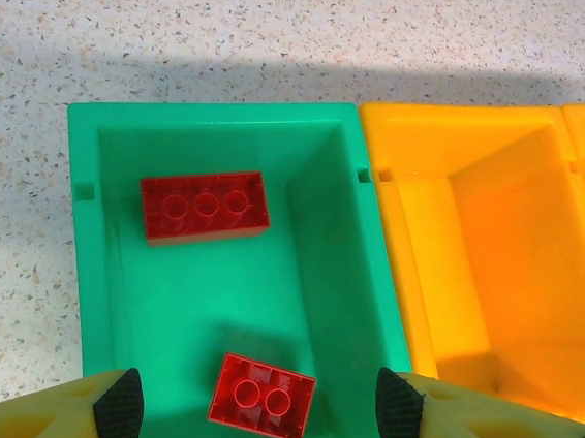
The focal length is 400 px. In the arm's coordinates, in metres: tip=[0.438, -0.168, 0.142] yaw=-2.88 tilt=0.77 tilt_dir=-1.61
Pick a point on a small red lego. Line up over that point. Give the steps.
Small red lego: pixel (262, 399)
Spot straight below the gripper: (195, 366)
Gap right in the picture ≈ 0.030 m
Gap up in the picture ≈ -0.014 m
Picture right, in the arm's axes = (cos(yaw), sin(yaw)) = (cos(-2.88), sin(-2.88)) = (-0.966, -0.259)
Picture up, in the arm's axes = (-sin(yaw), cos(yaw)) = (0.259, -0.966)
Move = gap right · picture right + gap up · picture up = 0.030 · (-0.966, -0.259) + (-0.014) · (0.259, -0.966) = (-0.033, 0.006) m
New position = tip + move = (0.438, -0.168) + (-0.033, 0.006) = (0.405, -0.162) m
Distance to move = √((-0.033)² + 0.006²) = 0.034 m
Lined up already (within 0.02 m)? 0.034 ≥ 0.02, so no
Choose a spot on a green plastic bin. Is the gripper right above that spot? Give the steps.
Green plastic bin: pixel (297, 296)
Spot straight below the gripper: (195, 366)
Gap right in the picture ≈ 0.056 m
Gap up in the picture ≈ 0.039 m
Picture right, in the arm's axes = (cos(yaw), sin(yaw)) = (cos(-2.88), sin(-2.88)) = (-0.966, -0.259)
Picture up, in the arm's axes = (-sin(yaw), cos(yaw)) = (0.259, -0.966)
Move = gap right · picture right + gap up · picture up = 0.056 · (-0.966, -0.259) + 0.039 · (0.259, -0.966) = (-0.044, -0.052) m
New position = tip + move = (0.438, -0.168) + (-0.044, -0.052) = (0.394, -0.220) m
Distance to move = √((-0.044)² + (-0.052)²) = 0.068 m
Lined up (within 0.02 m)? 0.068 ≥ 0.02, so no
